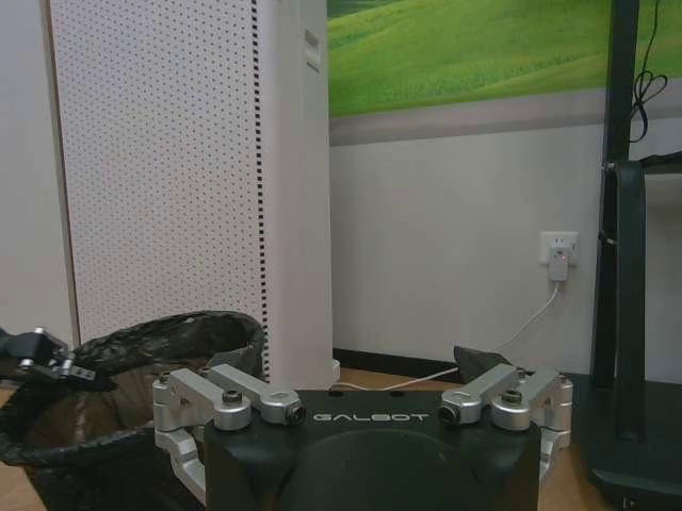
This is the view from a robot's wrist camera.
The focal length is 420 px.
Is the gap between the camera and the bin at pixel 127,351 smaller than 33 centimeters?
No.
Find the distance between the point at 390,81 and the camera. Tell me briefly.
The point at 390,81 sits 114.3 centimeters from the camera.
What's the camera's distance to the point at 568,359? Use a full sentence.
The z-distance from the camera to the point at 568,359 is 105.6 centimeters.
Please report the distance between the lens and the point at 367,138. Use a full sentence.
In camera coordinates, the point at 367,138 has a depth of 119.0 centimeters.
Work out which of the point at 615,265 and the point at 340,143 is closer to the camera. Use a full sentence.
Between the point at 340,143 and the point at 615,265, the nearer to the camera turns out to be the point at 615,265.
